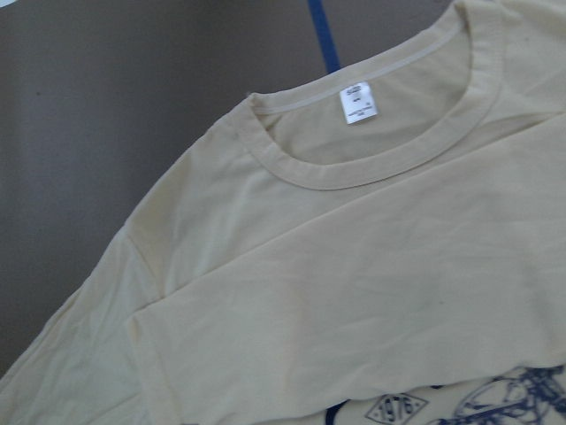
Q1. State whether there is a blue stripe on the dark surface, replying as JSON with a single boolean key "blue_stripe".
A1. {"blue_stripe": true}

Q2. camera to the surface at (243, 126) longer than camera to the surface at (33, 96)? True or false?
A2. false

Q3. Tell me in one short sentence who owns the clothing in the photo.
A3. The photo doesn't show who owns the clothing, so I can't tell.

Q4. depth from camera for the surface at (432, 45)
Give it in cm.
A4. 27.3

Q5. Guess how far the surface at (233, 300) is from the lens. Give it in cm.
A5. 29.4

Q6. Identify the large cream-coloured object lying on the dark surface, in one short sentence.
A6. It is a shirt with a round neckline.

Q7. Which is more close to camera, the neck label at pixel (358, 102) or the surface at (109, 92)?
A7. neck label at pixel (358, 102)

